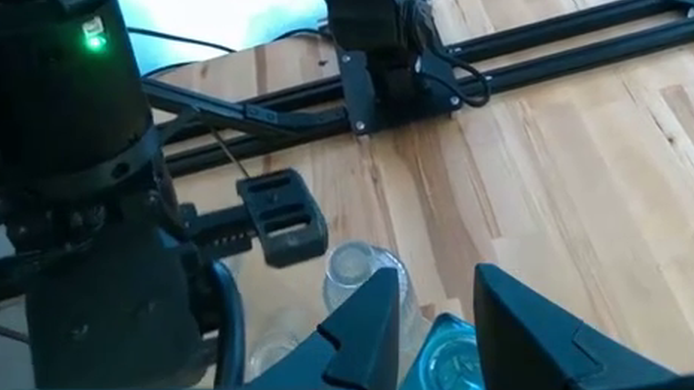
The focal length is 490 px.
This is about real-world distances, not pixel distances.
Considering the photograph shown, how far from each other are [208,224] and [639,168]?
1.374 ft

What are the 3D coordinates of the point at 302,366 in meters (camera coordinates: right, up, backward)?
(-0.006, -0.022, -0.063)

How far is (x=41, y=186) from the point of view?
16.7 centimetres

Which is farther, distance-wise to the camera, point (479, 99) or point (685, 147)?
point (479, 99)

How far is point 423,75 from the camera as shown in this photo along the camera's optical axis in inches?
20.29

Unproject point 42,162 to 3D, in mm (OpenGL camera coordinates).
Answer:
(-96, 10, -163)

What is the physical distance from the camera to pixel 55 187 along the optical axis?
0.17 meters

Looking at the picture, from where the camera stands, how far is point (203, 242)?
0.23 meters

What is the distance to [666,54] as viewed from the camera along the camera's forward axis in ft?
1.68

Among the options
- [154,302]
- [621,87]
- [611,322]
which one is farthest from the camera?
[621,87]

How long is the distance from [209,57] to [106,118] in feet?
1.82

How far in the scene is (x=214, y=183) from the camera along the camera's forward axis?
22.39 inches

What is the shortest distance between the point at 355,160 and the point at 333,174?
29mm

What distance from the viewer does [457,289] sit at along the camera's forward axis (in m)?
0.44

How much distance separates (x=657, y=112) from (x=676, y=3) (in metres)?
0.15

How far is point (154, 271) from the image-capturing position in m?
0.18

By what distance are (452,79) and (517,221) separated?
17.8cm

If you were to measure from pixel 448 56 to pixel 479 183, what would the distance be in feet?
0.51

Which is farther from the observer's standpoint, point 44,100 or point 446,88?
point 446,88

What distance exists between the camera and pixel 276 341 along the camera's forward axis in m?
0.41

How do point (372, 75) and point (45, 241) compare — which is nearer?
point (45, 241)

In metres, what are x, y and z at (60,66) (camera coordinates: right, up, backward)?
(-0.084, 0.038, -0.150)

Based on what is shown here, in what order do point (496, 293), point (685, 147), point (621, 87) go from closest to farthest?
point (496, 293) < point (685, 147) < point (621, 87)
